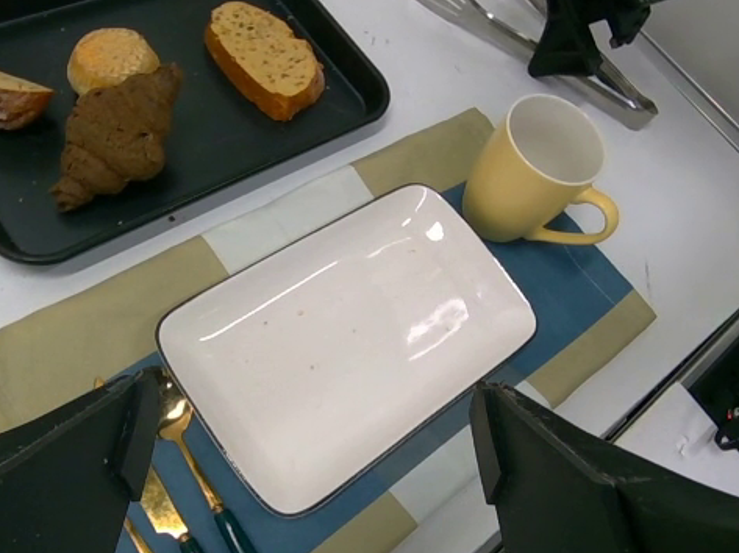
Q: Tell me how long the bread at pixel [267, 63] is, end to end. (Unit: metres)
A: 0.114
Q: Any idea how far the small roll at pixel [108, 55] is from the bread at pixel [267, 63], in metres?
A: 0.126
